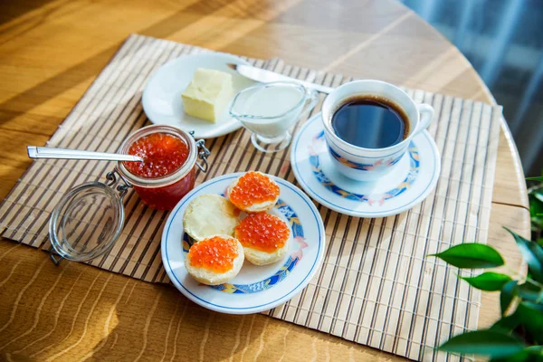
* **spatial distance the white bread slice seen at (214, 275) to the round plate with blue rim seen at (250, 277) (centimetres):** 4.0
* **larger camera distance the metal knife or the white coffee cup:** metal knife
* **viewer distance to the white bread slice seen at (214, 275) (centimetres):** 63.6
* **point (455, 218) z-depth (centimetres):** 72.0
